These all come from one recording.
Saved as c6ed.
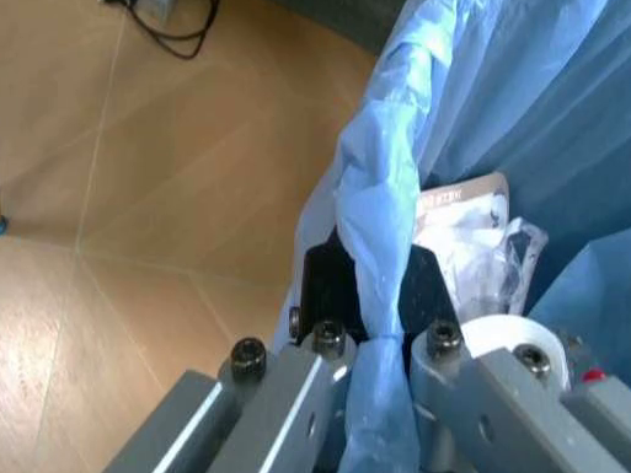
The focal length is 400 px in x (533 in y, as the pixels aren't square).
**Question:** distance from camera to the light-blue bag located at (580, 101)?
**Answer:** roughly 18.6 centimeters

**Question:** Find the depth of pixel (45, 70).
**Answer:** roughly 78.1 centimeters

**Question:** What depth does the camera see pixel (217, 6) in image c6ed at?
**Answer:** roughly 98.2 centimeters

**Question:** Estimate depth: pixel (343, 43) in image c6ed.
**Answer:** roughly 113.3 centimeters

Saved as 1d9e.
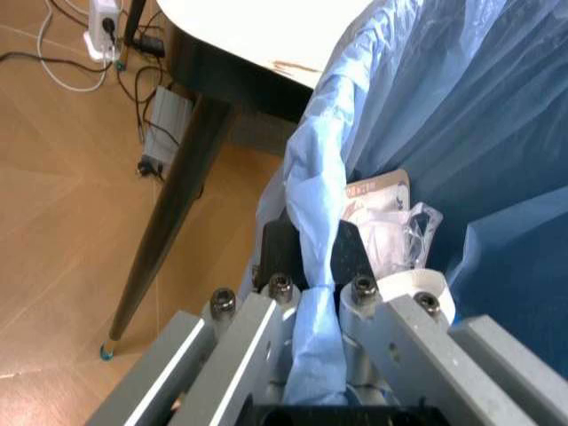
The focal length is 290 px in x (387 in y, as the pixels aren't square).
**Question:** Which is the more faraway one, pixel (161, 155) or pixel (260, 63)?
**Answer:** pixel (161, 155)

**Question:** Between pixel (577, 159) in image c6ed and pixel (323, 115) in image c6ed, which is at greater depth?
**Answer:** pixel (323, 115) in image c6ed

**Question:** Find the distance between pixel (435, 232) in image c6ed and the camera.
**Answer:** roughly 20.6 centimeters

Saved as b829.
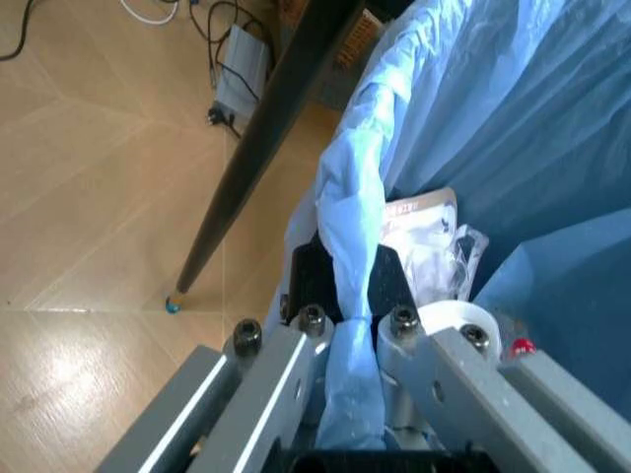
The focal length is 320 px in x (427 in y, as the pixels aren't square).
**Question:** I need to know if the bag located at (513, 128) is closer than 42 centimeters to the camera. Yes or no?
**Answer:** yes

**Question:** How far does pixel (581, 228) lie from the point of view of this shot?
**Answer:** roughly 18.5 centimeters

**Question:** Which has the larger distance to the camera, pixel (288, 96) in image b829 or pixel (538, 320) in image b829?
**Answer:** pixel (288, 96) in image b829

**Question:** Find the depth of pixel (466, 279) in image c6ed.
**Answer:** roughly 21.2 centimeters

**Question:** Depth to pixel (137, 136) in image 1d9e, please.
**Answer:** roughly 97.4 centimeters

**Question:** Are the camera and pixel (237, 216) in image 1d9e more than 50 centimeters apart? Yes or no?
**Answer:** yes

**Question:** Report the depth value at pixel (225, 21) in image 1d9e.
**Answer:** roughly 19.1 centimeters

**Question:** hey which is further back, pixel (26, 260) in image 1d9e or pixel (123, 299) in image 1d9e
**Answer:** pixel (26, 260) in image 1d9e

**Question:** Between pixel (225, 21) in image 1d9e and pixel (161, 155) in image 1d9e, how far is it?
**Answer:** roughly 84.5 centimeters

